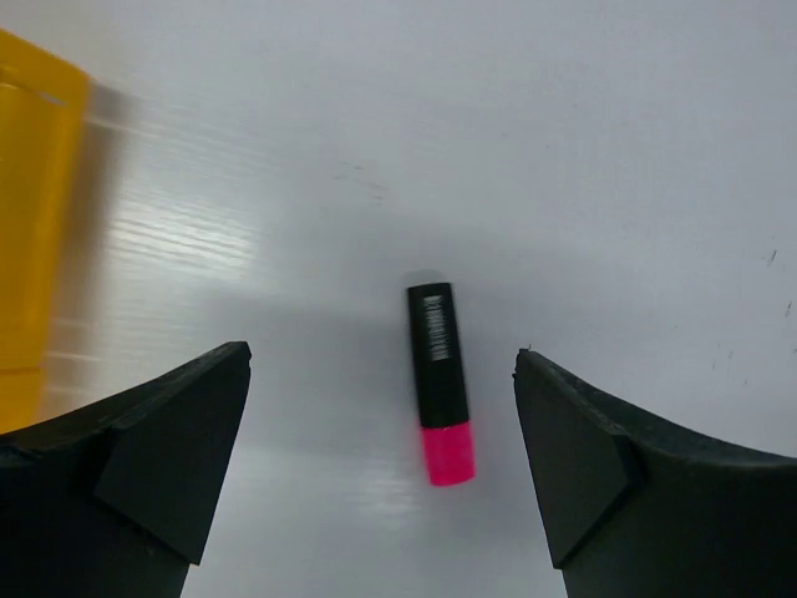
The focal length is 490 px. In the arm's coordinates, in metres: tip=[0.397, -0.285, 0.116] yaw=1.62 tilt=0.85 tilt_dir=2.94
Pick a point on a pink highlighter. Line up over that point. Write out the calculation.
Pink highlighter: pixel (446, 436)
Where the gripper would land: (334, 323)
Error right in the image ≈ 0.054 m
Error up in the image ≈ -0.058 m
Image right, in the arm's axes = (cos(yaw), sin(yaw)) = (cos(1.62), sin(1.62)) = (-0.049, 0.999)
Image up, in the arm's axes = (-sin(yaw), cos(yaw)) = (-0.999, -0.049)
Move = error right · image right + error up · image up = 0.054 · (-0.049, 0.999) + (-0.058) · (-0.999, -0.049) = (0.055, 0.057) m
Goal = tip + move = (0.397, -0.285) + (0.055, 0.057) = (0.452, -0.228) m
Length of the move = √(0.055² + 0.057²) = 0.079 m
Lined up to begin with (within 0.02 m)? 0.079 ≥ 0.02, so no
